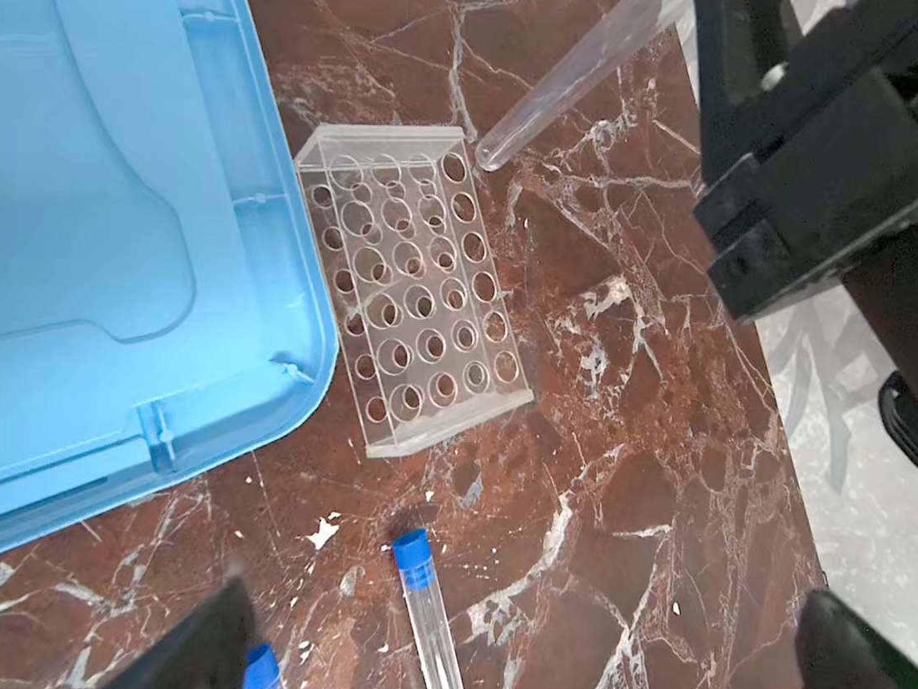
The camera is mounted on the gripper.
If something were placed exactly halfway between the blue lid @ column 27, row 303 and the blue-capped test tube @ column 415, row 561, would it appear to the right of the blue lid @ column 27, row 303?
yes
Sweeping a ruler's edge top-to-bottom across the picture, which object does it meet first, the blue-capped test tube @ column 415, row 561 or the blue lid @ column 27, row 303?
the blue lid
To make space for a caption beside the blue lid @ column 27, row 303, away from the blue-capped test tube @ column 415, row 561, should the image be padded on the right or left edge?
left
